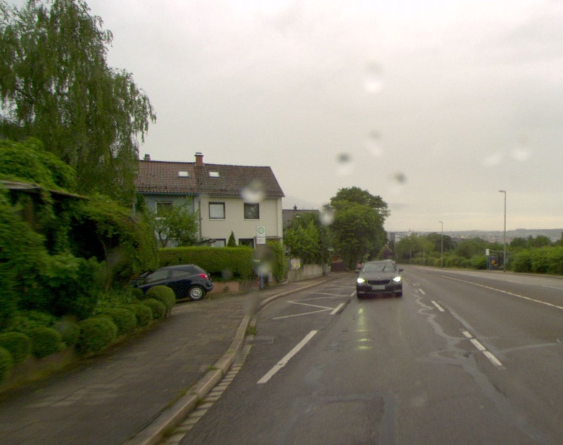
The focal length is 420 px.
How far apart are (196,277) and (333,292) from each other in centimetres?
731

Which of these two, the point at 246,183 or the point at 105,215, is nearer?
the point at 105,215

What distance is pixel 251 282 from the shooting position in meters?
21.7

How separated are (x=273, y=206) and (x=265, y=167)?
5.78 m

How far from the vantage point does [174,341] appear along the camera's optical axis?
8996 mm

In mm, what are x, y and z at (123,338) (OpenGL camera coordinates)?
(-2609, -2063, -8042)

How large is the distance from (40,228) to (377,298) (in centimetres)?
1212

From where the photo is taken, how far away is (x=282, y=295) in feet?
63.6

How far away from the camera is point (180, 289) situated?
16612mm

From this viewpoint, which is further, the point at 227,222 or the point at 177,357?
the point at 227,222

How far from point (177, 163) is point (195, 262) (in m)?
19.3

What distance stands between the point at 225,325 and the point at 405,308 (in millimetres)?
6330

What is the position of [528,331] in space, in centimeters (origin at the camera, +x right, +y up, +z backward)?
(535, -233, -794)

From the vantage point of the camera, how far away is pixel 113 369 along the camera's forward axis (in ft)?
23.0

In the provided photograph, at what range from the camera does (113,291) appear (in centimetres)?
990

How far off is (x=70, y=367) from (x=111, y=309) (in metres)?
2.36

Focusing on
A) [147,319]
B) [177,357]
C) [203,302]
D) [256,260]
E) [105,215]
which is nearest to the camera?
[177,357]

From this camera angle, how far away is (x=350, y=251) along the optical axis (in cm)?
5153

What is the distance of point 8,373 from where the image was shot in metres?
5.47

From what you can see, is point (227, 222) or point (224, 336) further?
point (227, 222)

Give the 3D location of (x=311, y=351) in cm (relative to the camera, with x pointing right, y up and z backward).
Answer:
(59, -238, -760)

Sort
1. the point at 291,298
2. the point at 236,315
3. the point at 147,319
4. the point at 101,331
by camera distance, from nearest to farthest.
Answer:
1. the point at 101,331
2. the point at 147,319
3. the point at 236,315
4. the point at 291,298

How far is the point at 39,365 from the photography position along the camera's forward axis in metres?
6.05
